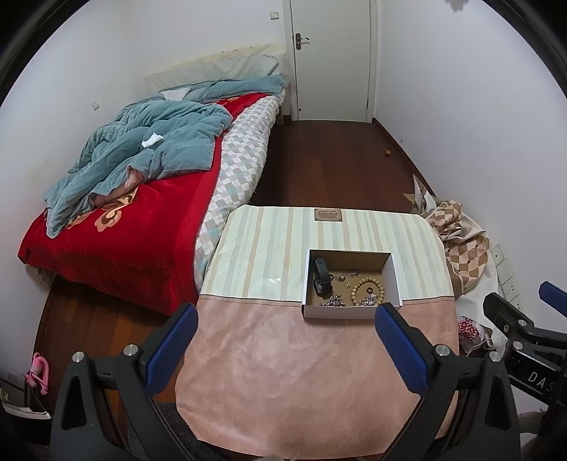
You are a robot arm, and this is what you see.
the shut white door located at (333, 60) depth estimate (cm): 162.8
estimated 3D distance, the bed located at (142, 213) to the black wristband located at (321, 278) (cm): 55.5
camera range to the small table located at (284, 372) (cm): 34.7
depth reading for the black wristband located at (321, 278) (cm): 41.7
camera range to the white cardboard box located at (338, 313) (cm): 37.7
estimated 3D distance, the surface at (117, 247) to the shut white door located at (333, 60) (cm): 240.1
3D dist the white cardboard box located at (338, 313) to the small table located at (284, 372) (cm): 15.2
